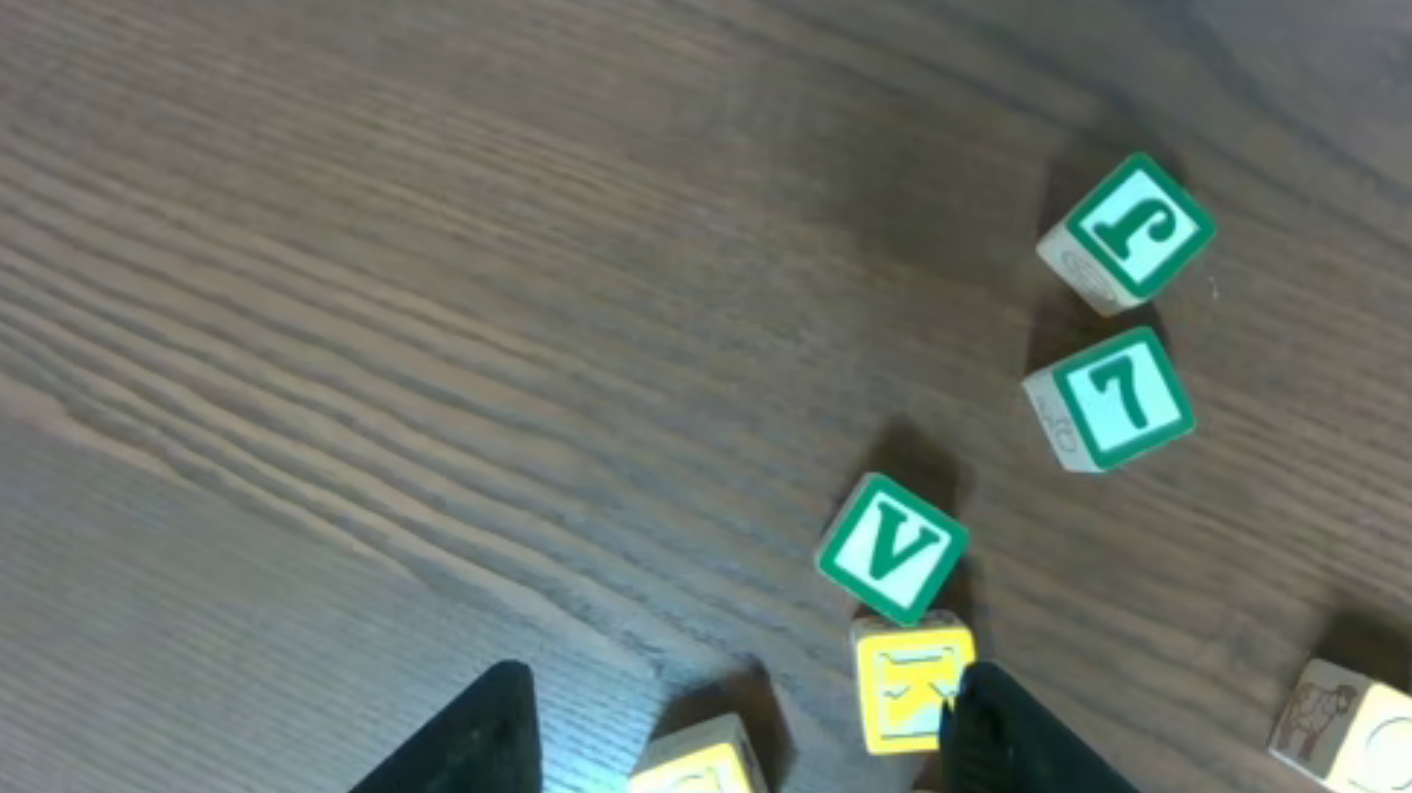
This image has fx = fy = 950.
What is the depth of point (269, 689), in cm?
28.5
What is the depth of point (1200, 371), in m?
0.276
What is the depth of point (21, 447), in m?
0.296
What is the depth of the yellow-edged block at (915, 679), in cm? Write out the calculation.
Physical size: about 3.2 cm
Opposite edges: (911, 626), (922, 751)
Size in pixels = sqrt((922 - 911)^2 + (751 - 626)^2) = 125 px
Depth = focal length * physical size / size in pixels = 950 * 3.2 / 125 = 24.3 cm
